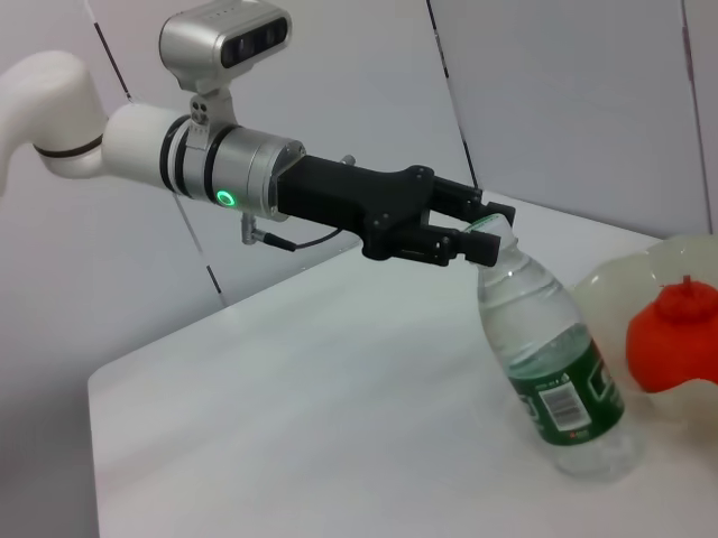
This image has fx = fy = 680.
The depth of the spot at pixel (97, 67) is 31.2 inches.
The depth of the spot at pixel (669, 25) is 23.1 inches.
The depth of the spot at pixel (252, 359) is 29.7 inches.
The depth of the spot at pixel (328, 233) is 38.2 inches.
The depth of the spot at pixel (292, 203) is 17.2 inches.
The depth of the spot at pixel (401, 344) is 26.9 inches.
